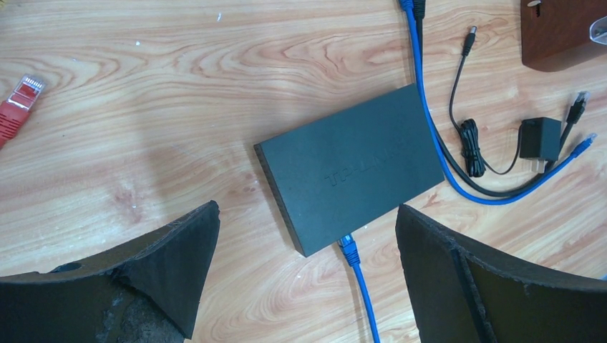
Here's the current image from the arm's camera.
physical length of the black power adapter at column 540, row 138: 2.7 in
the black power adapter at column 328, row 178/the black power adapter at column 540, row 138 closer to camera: the black power adapter at column 328, row 178
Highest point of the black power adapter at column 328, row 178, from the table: 1.0 in
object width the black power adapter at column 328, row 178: 3.8 in
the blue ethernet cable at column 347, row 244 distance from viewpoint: 10.8 in
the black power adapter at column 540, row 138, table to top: 1.0 in
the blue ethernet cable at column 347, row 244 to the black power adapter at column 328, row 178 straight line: 2.5 in
